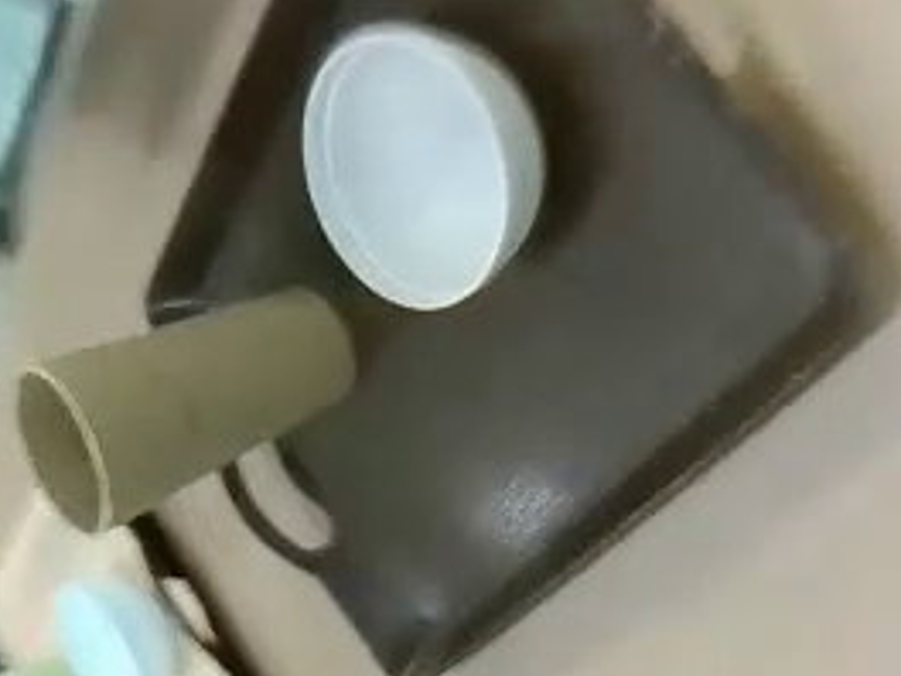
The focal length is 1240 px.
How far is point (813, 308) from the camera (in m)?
0.43
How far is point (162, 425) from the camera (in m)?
0.56
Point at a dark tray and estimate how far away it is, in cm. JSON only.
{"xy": [680, 295], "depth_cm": 47.1}
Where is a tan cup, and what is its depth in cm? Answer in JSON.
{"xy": [127, 421], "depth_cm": 54.6}
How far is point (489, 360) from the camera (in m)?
0.57
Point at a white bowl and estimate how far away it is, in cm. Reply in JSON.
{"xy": [421, 134], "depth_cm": 52.1}
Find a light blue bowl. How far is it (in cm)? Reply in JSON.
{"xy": [117, 629], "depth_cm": 88.6}
